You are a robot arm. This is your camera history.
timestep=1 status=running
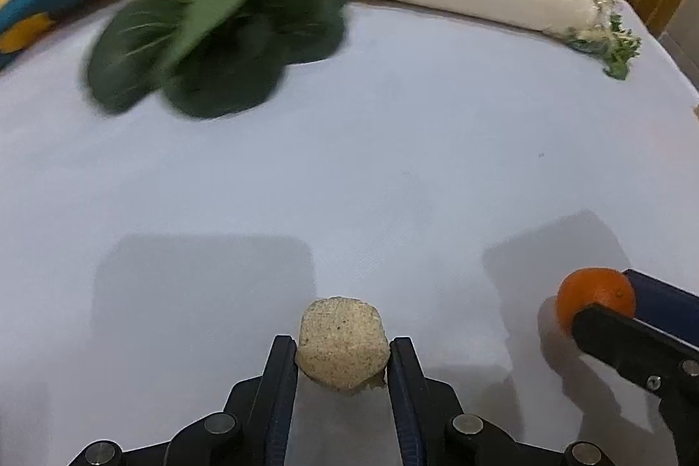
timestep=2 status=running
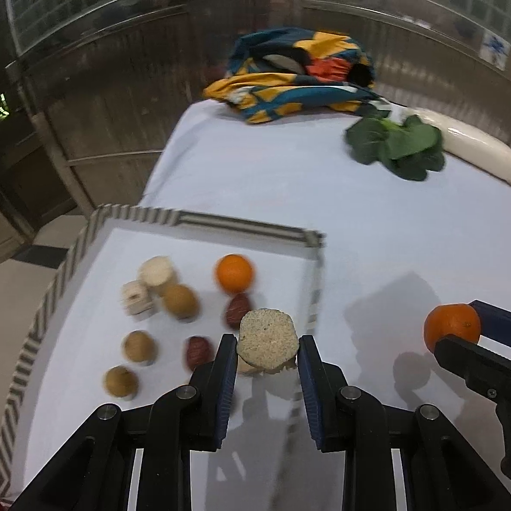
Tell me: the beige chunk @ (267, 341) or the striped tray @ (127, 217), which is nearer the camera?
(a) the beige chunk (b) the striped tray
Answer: (a)
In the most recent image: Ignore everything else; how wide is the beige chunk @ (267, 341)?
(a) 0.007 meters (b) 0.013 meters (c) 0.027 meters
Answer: (c)
